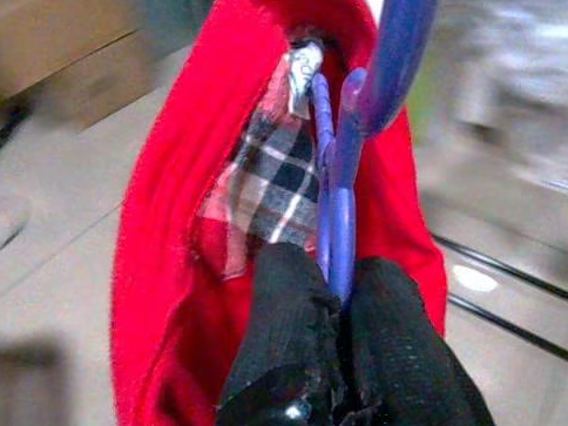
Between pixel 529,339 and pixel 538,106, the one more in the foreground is pixel 538,106.
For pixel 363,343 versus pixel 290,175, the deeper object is pixel 290,175.
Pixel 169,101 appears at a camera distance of 5.2 inches.
